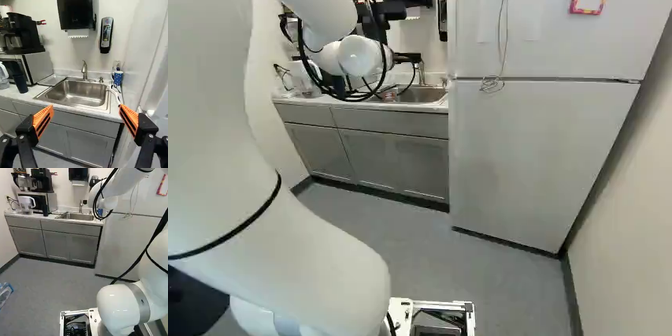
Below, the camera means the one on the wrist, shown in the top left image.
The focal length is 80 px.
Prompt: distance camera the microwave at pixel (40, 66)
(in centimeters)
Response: ~91.3 cm.

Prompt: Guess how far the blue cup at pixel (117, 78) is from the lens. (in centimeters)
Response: ~80.5 cm.

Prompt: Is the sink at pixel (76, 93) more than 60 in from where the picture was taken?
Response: No.

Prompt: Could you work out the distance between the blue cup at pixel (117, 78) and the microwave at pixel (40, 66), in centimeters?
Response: ~82.1 cm.

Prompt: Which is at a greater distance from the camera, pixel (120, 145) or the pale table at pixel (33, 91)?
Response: The pale table at pixel (33, 91).

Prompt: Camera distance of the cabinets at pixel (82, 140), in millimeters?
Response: ~638 mm.

